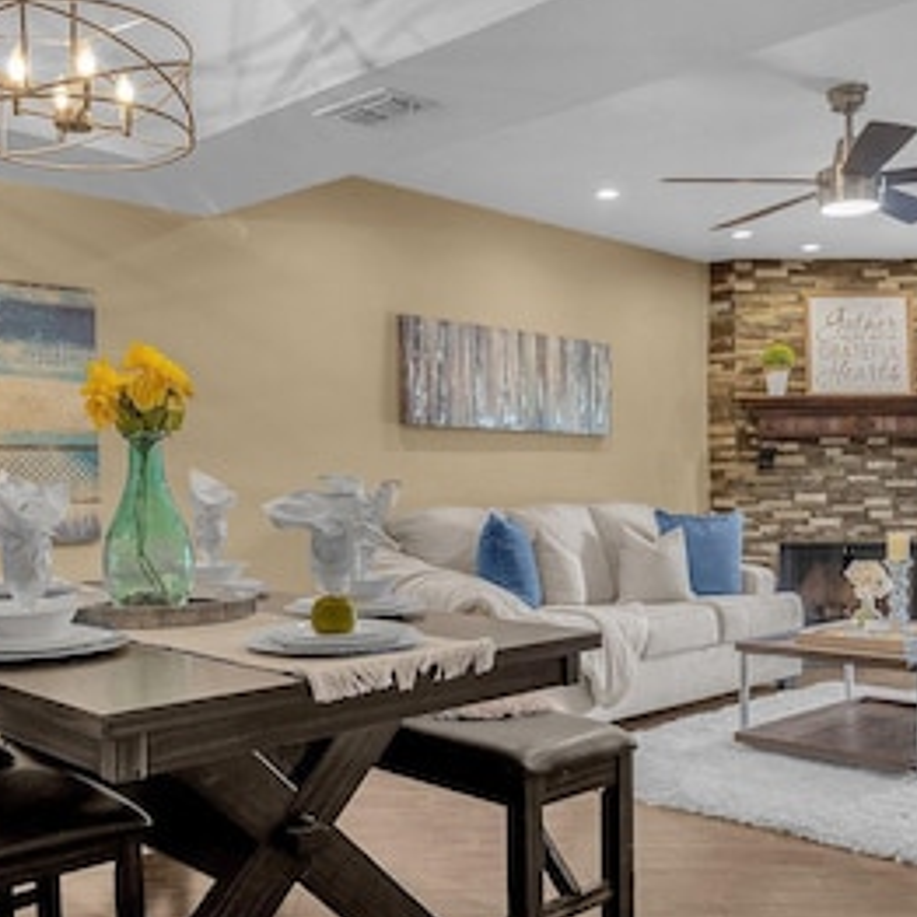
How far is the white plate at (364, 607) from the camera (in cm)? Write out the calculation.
Opposite edges: (285, 606), (422, 609)
Real size ≈ 28.4 cm
Apparent size = sqrt((422 - 285)^2 + (609 - 606)^2) = 137 px
Focal length ≈ 1120 px
Distance from the camera = focal length * real size / apparent size = 1120 * 28.4 / 137 = 232.2 cm
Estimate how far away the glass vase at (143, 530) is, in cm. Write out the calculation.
Opposite edges: (150, 434), (149, 605)
Real size ≈ 36.1 cm
Apparent size = sqrt((150 - 149)^2 + (605 - 434)^2) = 171 px
Distance from the camera = focal length * real size / apparent size = 1120 * 36.1 / 171 = 236.4 cm
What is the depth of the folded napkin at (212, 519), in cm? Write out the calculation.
Opposite edges: (202, 470), (210, 568)
Real size ≈ 24.4 cm
Apparent size = sqrt((210 - 202)^2 + (568 - 470)^2) = 98 px
Distance from the camera = focal length * real size / apparent size = 1120 * 24.4 / 98 = 278.9 cm
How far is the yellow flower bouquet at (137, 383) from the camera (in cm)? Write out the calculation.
Opposite edges: (79, 389), (195, 389)
Real size ≈ 23.2 cm
Apparent size = 195 - 79 = 116 px
Distance from the camera = focal length * real size / apparent size = 1120 * 23.2 / 116 = 224.0 cm
